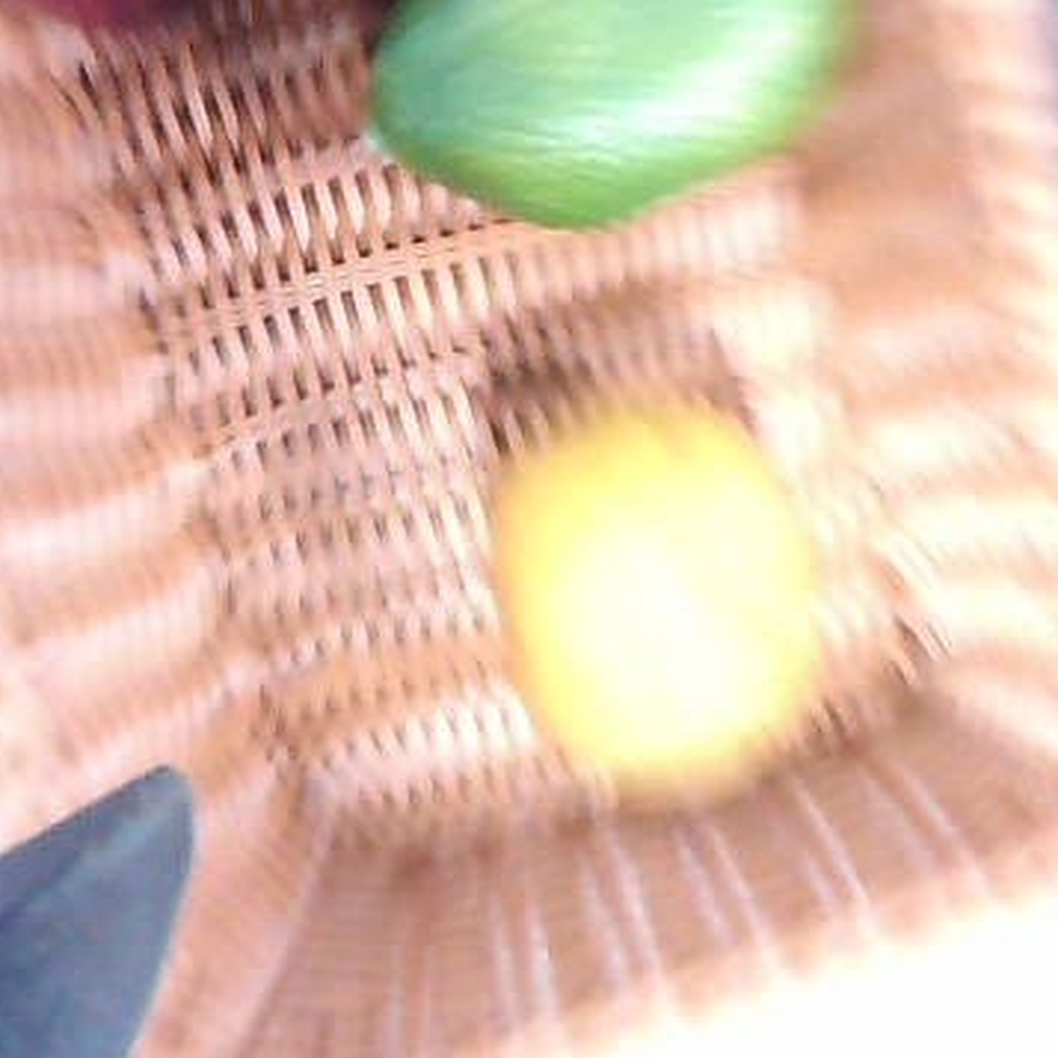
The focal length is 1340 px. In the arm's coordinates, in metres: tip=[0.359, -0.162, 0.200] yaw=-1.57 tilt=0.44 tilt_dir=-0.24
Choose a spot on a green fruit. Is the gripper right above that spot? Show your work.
Green fruit: at (606, 28)
Going straight down, the gripper lands at: (625, 683)
Error right in the image ≈ -0.005 m
Error up in the image ≈ 0.109 m
Image right, in the arm's axes = (cos(yaw), sin(yaw)) = (cos(-1.57), sin(-1.57)) = (0.001, -1.000)
Image up, in the arm's axes = (-sin(yaw), cos(yaw)) = (1.000, 0.001)
Move = error right · image right + error up · image up = -0.005 · (0.001, -1.000) + 0.109 · (1.000, 0.001) = (0.109, 0.005) m
New position = tip + move = (0.359, -0.162) + (0.109, 0.005) = (0.468, -0.157) m
Length of the move = √(0.109² + 0.005²) = 0.109 m
Lined up (within 0.02 m)? 0.109 ≥ 0.02, so no
